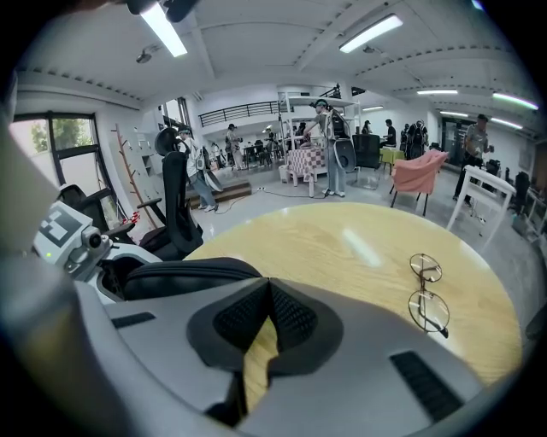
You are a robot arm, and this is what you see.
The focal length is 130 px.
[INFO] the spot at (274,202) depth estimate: 219 cm
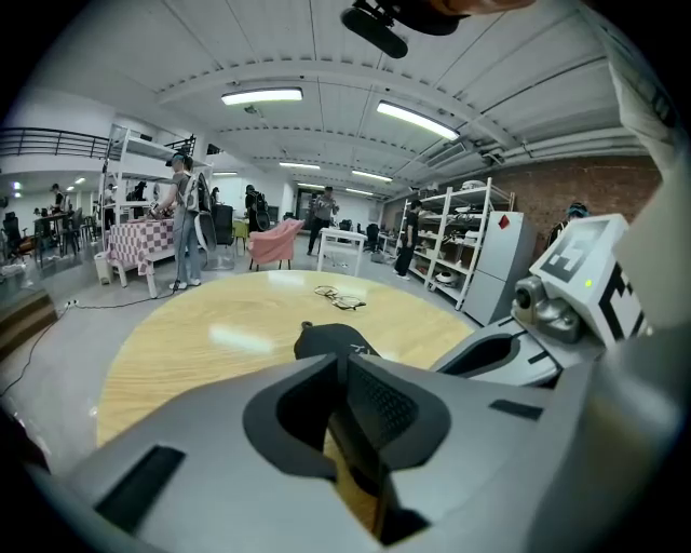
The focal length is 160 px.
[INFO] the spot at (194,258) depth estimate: 152 cm
